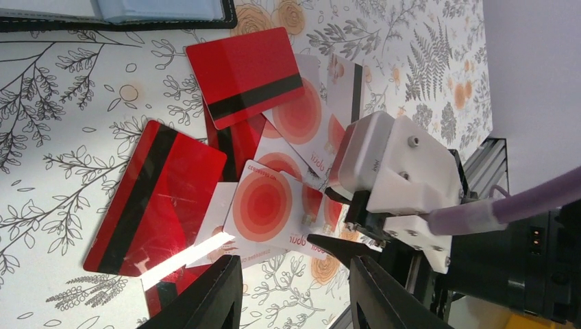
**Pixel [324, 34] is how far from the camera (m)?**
Approx. 0.258 m

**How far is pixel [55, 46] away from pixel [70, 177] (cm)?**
Approx. 6.3 cm

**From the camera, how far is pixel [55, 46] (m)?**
Approx. 0.139 m

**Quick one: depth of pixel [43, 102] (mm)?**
Approx. 137 mm

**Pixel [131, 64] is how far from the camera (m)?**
Approx. 0.160 m

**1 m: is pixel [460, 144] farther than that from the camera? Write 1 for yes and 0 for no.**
0

